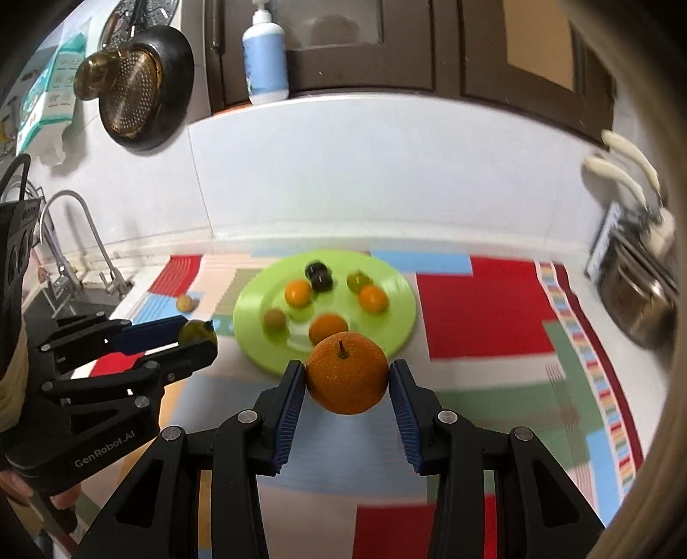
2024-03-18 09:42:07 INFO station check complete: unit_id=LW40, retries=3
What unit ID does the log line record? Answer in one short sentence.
The log line records the unit ID as LW40.
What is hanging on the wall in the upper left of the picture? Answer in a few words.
A dark frying pan
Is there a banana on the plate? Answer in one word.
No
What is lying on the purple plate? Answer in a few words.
The plate is green; it holds fruit.
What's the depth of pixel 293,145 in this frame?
31.4 cm
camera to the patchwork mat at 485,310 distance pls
31.3 cm
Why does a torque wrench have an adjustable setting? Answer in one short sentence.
It lets you tighten a bolt to a chosen torque without overtightening it.
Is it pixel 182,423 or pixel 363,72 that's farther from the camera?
Pixel 363,72
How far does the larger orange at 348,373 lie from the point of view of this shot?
10.6 cm
